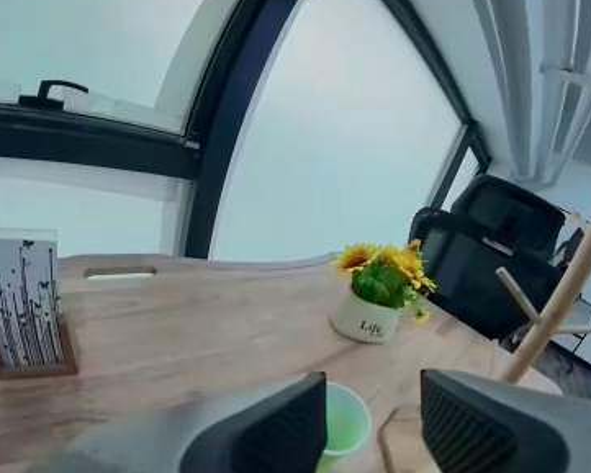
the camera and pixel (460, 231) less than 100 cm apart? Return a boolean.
true

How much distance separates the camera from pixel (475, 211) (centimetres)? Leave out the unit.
58

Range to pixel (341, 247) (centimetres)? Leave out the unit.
132

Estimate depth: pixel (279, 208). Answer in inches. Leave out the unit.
39

